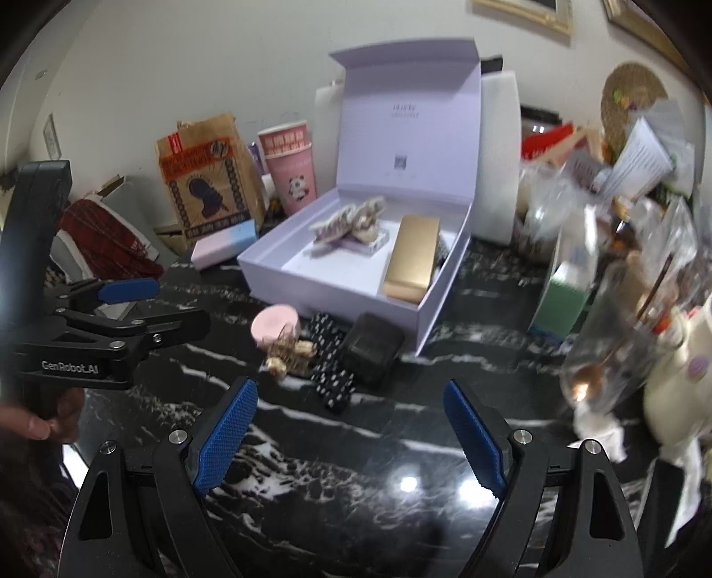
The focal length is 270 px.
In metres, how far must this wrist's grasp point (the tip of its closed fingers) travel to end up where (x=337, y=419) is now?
0.098

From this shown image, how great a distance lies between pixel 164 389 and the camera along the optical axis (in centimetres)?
24.5

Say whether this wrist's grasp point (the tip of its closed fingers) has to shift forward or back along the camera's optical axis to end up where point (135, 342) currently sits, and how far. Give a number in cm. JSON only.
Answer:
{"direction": "back", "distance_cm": 3.8}

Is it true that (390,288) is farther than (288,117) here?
No

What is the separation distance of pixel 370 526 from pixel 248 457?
11.2 cm

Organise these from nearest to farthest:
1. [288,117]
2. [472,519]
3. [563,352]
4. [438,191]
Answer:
[472,519] → [563,352] → [438,191] → [288,117]

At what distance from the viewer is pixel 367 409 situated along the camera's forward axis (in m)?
0.211

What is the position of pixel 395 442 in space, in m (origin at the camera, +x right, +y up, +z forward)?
(0.034, -0.105, 0.187)

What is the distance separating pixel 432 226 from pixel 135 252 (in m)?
1.013

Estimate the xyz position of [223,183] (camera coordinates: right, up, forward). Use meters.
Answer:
(-0.222, 0.207, 0.405)

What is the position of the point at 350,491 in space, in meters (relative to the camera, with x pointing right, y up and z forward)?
(-0.001, -0.135, 0.163)

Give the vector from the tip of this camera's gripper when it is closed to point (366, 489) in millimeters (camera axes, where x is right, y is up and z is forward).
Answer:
(10, -97, 34)

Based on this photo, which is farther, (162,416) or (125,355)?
(162,416)

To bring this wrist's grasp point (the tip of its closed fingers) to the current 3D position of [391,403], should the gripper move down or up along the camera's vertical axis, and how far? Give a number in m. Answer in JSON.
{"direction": "down", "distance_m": 0.046}

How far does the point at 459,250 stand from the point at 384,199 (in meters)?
0.156

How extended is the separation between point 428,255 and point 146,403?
35.3 cm

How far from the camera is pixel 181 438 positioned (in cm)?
6.7

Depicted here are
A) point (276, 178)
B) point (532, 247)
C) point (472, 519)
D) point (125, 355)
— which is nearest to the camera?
point (125, 355)

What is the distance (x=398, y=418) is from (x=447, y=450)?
4.7 cm

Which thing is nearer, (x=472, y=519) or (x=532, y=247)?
(x=472, y=519)

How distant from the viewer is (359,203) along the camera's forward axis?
42.7 cm

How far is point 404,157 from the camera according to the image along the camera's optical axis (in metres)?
0.355

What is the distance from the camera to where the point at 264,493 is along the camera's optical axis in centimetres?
16.5

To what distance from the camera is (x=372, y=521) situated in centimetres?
14.4

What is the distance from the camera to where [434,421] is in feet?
0.639

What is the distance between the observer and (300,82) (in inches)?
19.84

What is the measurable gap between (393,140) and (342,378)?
0.341 m
